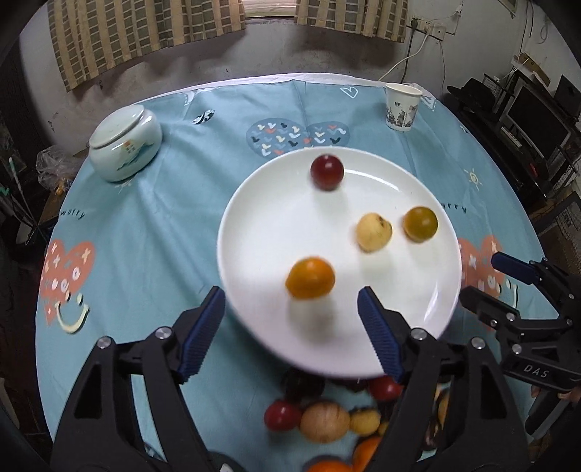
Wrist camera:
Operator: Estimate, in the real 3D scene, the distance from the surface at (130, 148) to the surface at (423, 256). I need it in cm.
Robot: 40.9 centimeters.
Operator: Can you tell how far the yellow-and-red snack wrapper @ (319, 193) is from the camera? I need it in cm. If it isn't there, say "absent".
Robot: absent
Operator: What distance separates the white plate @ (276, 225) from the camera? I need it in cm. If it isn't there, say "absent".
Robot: 23.7 centimeters.
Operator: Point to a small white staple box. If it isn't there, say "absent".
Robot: absent
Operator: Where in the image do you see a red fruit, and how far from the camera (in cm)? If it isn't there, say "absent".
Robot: (327, 171), 23.7 centimeters
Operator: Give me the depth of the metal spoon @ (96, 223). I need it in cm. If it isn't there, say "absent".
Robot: absent
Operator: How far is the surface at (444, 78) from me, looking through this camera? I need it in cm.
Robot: 78.9 centimeters.
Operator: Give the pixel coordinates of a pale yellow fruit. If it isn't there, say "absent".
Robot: (374, 232)
